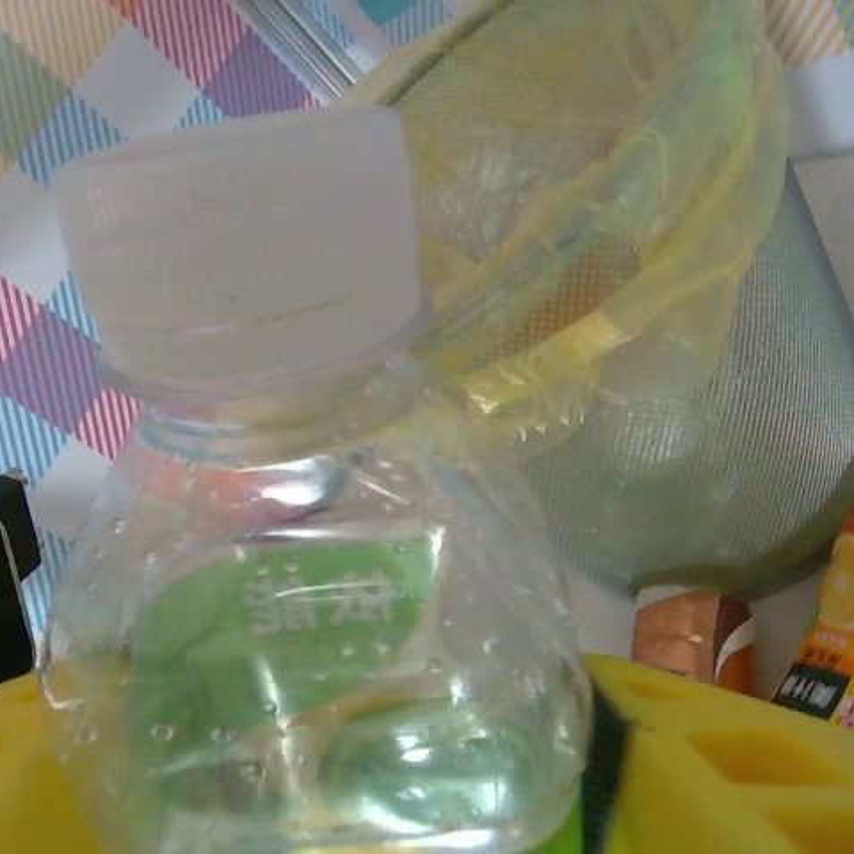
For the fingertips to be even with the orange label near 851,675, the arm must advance 14 cm.
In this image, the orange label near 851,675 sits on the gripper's right.
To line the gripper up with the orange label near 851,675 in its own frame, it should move 21 cm right and 14 cm down.
